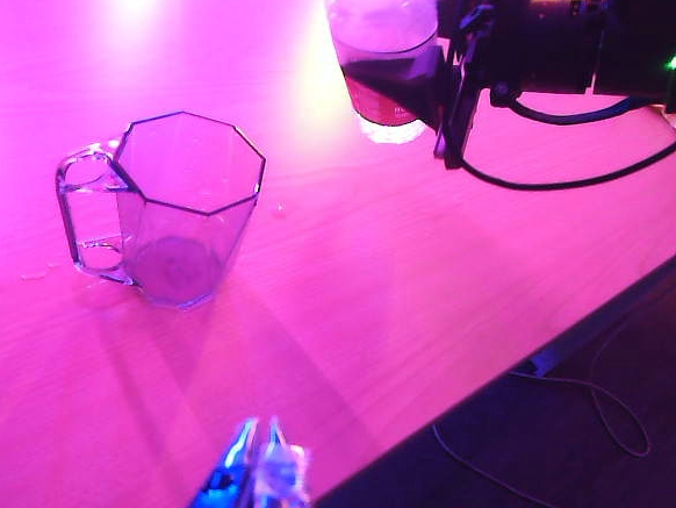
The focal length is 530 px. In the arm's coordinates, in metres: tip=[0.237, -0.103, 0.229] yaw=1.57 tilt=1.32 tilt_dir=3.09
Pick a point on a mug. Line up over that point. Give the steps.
Mug: at (158, 202)
Spot straight below the gripper: below the image
Offset right in the image ≈ -0.052 m
Offset up in the image ≈ 0.155 m
Image right, in the arm's axes = (cos(yaw), sin(yaw)) = (cos(1.57), sin(1.57)) = (0.001, 1.000)
Image up, in the arm's axes = (-sin(yaw), cos(yaw)) = (-1.000, 0.001)
Move = offset right × image right + offset up × image up = -0.052 × (0.001, 1.000) + 0.155 × (-1.000, 0.001) = (-0.155, -0.052) m
Target = tip + move = (0.237, -0.103) + (-0.155, -0.052) = (0.082, -0.155) m
Length of the move = √((-0.155)² + (-0.052)²) = 0.163 m
Lined up before moving (within 0.02 m)? 0.163 ≥ 0.02, so no
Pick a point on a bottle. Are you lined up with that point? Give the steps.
Bottle: at (382, 19)
Spot straight below the gripper: below the image
Offset right in the image ≈ 0.056 m
Offset up in the image ≈ 0.296 m
Image right, in the arm's axes = (cos(yaw), sin(yaw)) = (cos(1.57), sin(1.57)) = (0.001, 1.000)
Image up, in the arm's axes = (-sin(yaw), cos(yaw)) = (-1.000, 0.001)
Move = offset right × image right + offset up × image up = 0.056 × (0.001, 1.000) + 0.296 × (-1.000, 0.001) = (-0.296, 0.056) m
Target = tip + move = (0.237, -0.103) + (-0.296, 0.056) = (-0.059, -0.047) m
Length of the move = √((-0.296)² + 0.056²) = 0.301 m
Lined up (within 0.02 m)? 0.301 ≥ 0.02, so no
